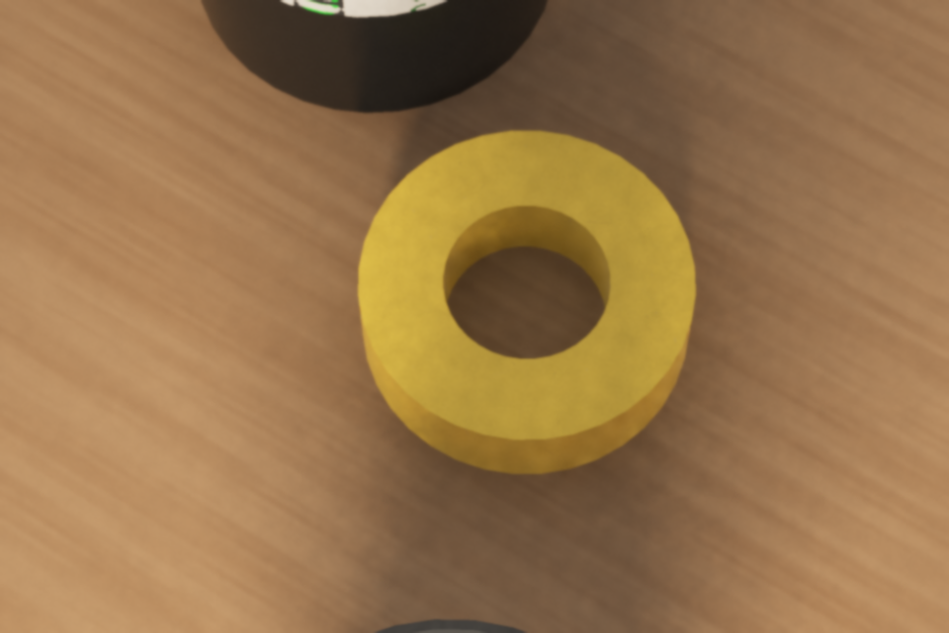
[request] How far away from the viewer does pixel (x=219, y=0) sit? Roughly is fine. Don't use digits.
[reply] twenty-one inches
[request] Between pixel (x=219, y=0) and pixel (x=485, y=592), what's the distance? Roughly is fine. Don't use digits.
[reply] five inches
[request] I'd like to know the distance between pixel (x=768, y=336) and pixel (x=212, y=301). Roughly is fine. Don't use digits.
[reply] four inches
[request] What's the depth of pixel (x=768, y=336) in this frame? Roughly is fine. Don't use digits.
[reply] twenty inches
[request] For this image, is pixel (x=800, y=218) less than 29 inches away from the camera? (Y/N)
[reply] Y
